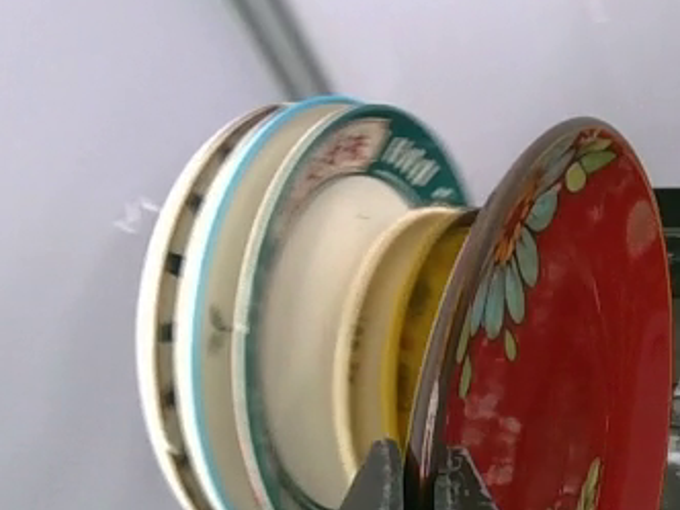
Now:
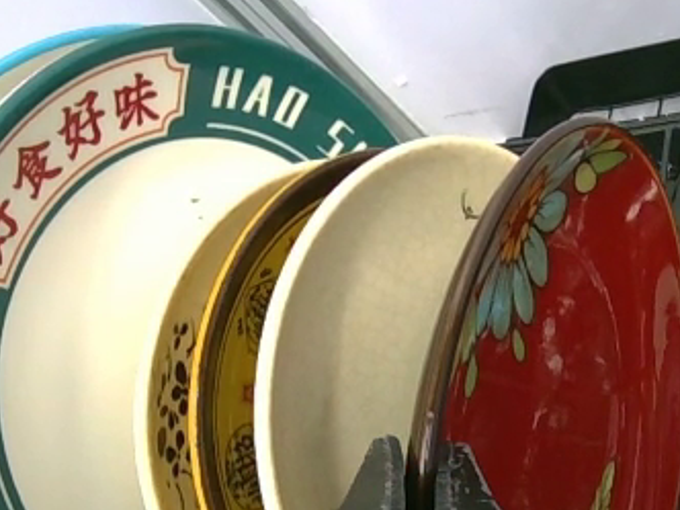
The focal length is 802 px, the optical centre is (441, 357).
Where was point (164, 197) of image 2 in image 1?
[349, 211]
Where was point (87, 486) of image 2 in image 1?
[293, 381]
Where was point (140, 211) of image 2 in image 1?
[338, 216]
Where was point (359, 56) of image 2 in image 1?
hidden
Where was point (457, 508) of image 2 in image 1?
on the gripper
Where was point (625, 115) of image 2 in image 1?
hidden
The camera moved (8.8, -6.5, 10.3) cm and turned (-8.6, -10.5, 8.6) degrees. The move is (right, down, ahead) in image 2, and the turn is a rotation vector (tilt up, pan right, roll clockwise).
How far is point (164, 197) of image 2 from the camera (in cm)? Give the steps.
Same point in image 1: (349, 211)
Lens distortion: small
Without the rotation = (349, 211) rotated by (8.6, 10.5, -8.6) degrees = (465, 89)
Parallax in x = 465 - 164 = 301 px
Pixels from centre = 465 - 441 = 24 px
Depth = (focal length * move right - pixels from centre * move ahead) / parallax = (802 * 8.8 - 24 * 10.3) / 301 = (7057.6 - 247.2) / 301 = 6810.4 / 301 = 22.6 cm
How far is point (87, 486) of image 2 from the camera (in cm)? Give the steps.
Same point in image 1: (293, 381)
Lens distortion: small
Without the rotation = (293, 381) rotated by (8.6, 10.5, -8.6) degrees = (437, 272)
Parallax in x = 437 - 87 = 350 px
Pixels from centre = 437 - 441 = -4 px
Depth = (focal length * move right - pixels from centre * move ahead) / parallax = (802 * 8.8 - (-4) * 10.3) / 350 = (7057.6 - (-41.2)) / 350 = 7098.8 / 350 = 20.3 cm
